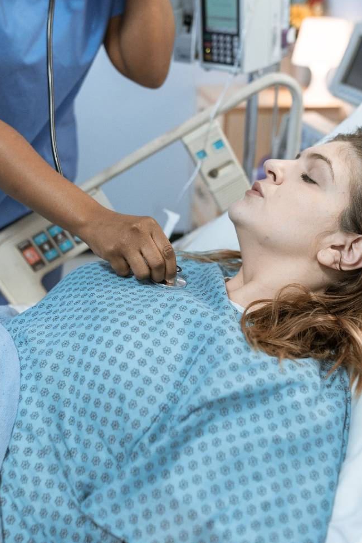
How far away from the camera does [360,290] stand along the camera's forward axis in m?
1.12

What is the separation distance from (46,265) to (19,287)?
0.08 meters

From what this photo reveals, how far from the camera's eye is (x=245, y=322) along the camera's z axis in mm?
1050

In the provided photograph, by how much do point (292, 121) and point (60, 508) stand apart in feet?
3.44

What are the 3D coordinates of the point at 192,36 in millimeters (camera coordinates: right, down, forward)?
(31, -588, 1661)

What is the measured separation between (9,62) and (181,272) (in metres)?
0.55

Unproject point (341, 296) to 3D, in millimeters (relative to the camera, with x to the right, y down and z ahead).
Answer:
(258, 39, 1119)

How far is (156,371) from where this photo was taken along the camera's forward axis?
2.98 feet

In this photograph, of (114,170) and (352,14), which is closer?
(114,170)

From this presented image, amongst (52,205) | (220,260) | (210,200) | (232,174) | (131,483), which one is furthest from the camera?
(210,200)

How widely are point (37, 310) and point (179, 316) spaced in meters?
0.27

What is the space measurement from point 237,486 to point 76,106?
7.14 ft

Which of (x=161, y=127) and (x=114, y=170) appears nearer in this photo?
(x=114, y=170)

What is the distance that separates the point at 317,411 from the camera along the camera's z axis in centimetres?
91

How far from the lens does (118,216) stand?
1.07 m

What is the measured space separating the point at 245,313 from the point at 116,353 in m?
0.24

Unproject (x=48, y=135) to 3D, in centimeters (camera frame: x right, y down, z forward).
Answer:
(-30, -31, 152)

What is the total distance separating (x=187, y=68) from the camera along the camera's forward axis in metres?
2.80

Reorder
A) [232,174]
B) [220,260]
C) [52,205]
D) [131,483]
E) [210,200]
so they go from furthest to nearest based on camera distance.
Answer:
[210,200] > [232,174] > [220,260] > [52,205] > [131,483]

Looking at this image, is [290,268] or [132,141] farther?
[132,141]

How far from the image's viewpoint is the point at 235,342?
955mm

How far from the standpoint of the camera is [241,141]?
2.61 metres

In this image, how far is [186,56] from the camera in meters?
1.69
